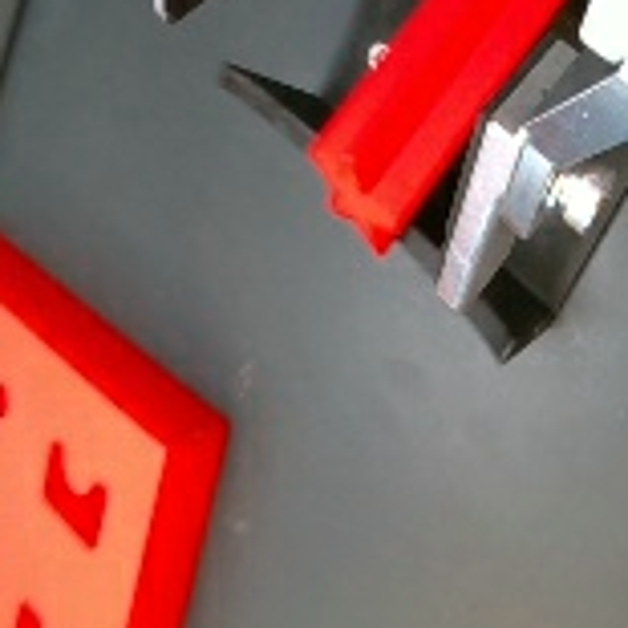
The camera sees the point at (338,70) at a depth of 27.2 cm.
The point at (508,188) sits 11.1 cm from the camera.
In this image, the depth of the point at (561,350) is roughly 24.3 cm.
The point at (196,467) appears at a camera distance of 30.2 cm.
